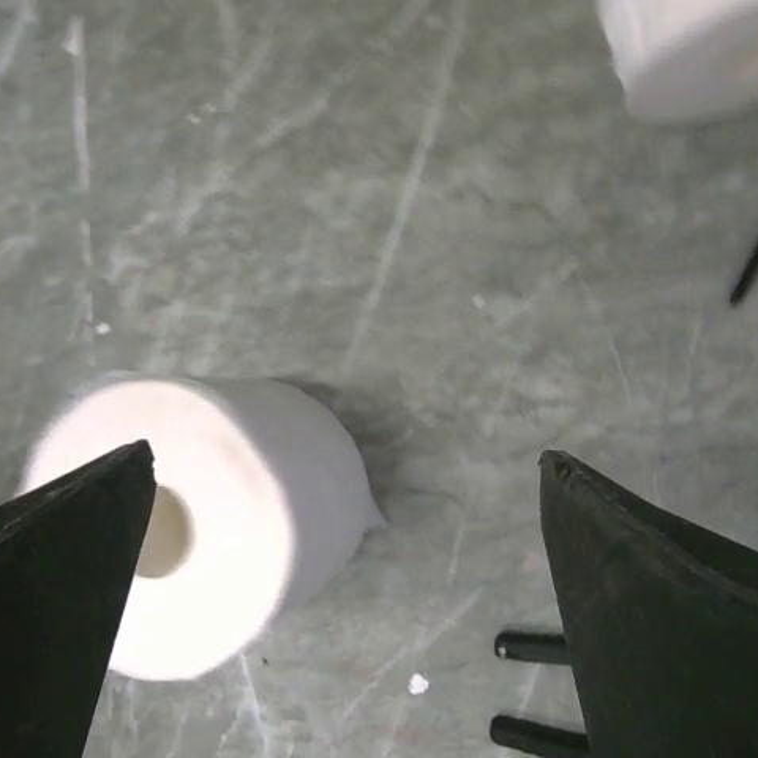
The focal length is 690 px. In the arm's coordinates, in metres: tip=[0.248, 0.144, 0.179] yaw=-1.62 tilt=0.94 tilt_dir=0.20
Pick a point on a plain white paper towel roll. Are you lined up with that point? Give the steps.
Plain white paper towel roll: pixel (264, 514)
Where the gripper would land, going straight down: (478, 425)
Gap right in the picture ≈ -0.056 m
Gap up in the picture ≈ -0.027 m
Picture right, in the arm's axes = (cos(yaw), sin(yaw)) = (cos(-1.62), sin(-1.62)) = (-0.049, -0.999)
Picture up, in the arm's axes = (-sin(yaw), cos(yaw)) = (0.999, -0.049)
Move = gap right × picture right + gap up × picture up = -0.056 × (-0.049, -0.999) + (-0.027) × (0.999, -0.049) = (-0.024, 0.057) m
New position = tip + move = (0.248, 0.144) + (-0.024, 0.057) = (0.224, 0.201) m
Distance to move = √((-0.024)² + 0.057²) = 0.062 m
Lined up (within 0.02 m)? 0.062 ≥ 0.02, so no
